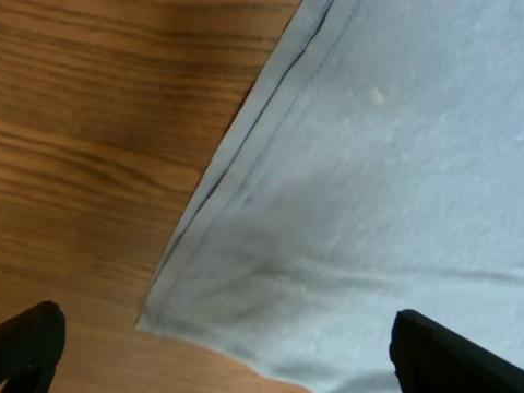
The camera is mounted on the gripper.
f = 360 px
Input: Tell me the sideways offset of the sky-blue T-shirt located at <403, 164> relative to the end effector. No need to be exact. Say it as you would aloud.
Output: right by seventy-seven millimetres
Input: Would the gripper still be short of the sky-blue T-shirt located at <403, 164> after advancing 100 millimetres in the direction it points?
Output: nope
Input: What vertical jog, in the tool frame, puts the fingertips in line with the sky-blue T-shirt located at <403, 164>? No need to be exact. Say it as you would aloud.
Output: up by seventeen millimetres
